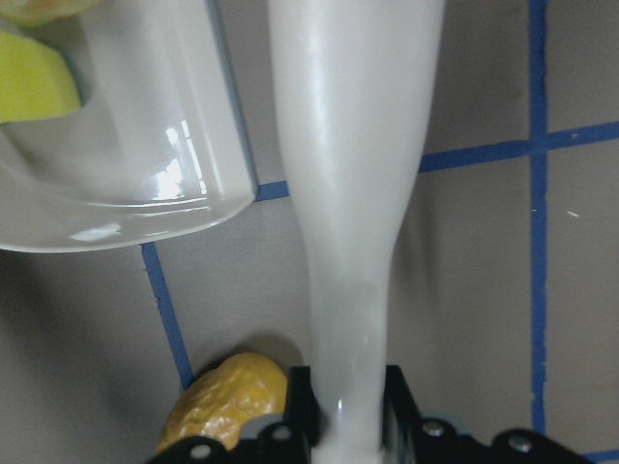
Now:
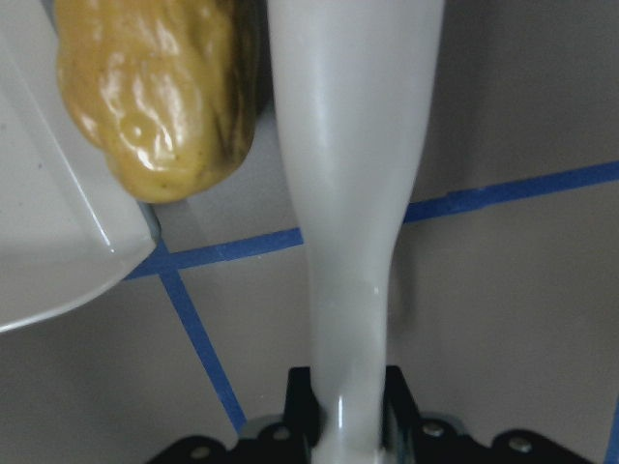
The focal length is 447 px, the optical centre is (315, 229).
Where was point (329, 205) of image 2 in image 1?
moved
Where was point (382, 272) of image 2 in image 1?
moved
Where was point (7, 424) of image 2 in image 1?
out of view
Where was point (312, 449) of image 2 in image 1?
moved
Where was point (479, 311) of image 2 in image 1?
out of view
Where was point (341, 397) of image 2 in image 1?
moved
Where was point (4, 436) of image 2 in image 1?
out of view
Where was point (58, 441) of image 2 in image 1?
out of view
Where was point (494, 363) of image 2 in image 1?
out of view
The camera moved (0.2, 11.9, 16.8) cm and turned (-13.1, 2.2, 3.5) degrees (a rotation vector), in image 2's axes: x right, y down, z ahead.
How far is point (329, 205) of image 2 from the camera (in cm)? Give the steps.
Same point in image 1: it moved, so can't triangulate
Estimated depth ≈ 11.7 cm
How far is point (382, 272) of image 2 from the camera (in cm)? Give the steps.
Same point in image 1: it moved, so can't triangulate
Estimated depth ≈ 12.7 cm
